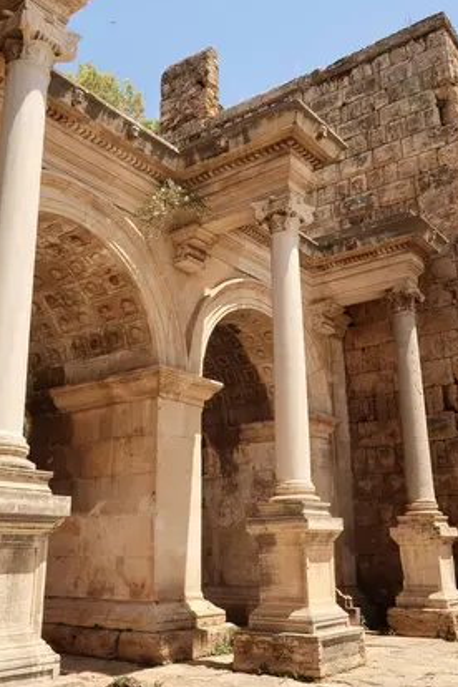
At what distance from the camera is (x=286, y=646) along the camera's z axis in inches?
263

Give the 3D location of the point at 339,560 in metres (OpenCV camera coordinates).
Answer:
(1.69, 3.32, 11.22)

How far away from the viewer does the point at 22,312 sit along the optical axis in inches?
193

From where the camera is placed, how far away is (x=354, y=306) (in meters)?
12.5

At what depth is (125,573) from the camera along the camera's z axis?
7986mm

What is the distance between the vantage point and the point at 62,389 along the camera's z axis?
29.5ft

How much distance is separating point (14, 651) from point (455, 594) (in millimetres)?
7423

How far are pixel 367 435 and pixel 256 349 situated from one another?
94.2 inches

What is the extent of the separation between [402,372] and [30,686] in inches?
310

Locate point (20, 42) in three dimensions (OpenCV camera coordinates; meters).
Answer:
(-1.57, -2.27, 5.35)

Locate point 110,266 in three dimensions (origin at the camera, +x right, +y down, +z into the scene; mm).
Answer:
(-1385, -902, 8386)

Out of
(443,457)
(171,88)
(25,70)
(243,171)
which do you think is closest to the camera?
(25,70)

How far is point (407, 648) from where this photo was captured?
28.3 ft

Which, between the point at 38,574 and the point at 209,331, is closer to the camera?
the point at 38,574

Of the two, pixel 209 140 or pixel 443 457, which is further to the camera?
pixel 443 457

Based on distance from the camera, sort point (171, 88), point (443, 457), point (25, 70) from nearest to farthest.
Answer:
point (25, 70)
point (443, 457)
point (171, 88)

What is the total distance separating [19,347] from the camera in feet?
15.8

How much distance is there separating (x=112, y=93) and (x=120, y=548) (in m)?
18.3

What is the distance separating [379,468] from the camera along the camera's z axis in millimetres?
11736

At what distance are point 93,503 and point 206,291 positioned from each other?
10.0 ft

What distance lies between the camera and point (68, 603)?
8303 millimetres

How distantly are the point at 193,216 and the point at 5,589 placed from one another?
5552 millimetres

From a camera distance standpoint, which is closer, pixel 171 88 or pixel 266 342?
pixel 266 342
